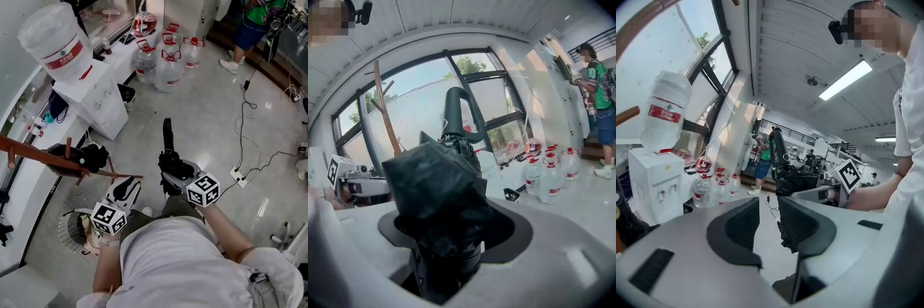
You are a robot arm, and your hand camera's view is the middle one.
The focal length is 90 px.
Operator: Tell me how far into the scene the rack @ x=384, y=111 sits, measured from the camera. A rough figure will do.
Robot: 33 centimeters.
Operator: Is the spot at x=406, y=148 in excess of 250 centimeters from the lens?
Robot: No.
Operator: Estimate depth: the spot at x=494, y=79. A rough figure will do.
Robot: 135 centimeters.
